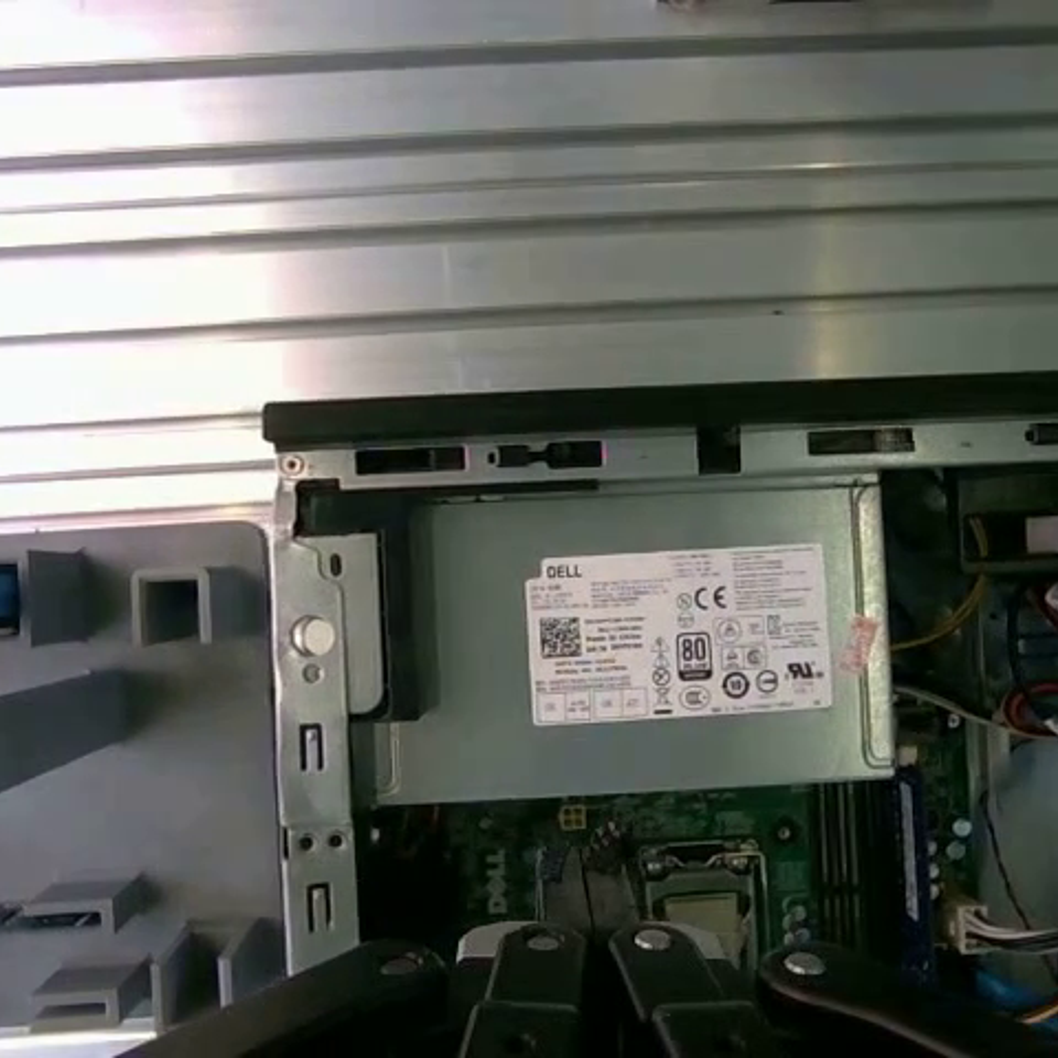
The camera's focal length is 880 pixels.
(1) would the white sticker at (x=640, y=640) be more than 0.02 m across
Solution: Yes
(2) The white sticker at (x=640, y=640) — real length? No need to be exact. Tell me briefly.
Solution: I'd say 0.08 m.
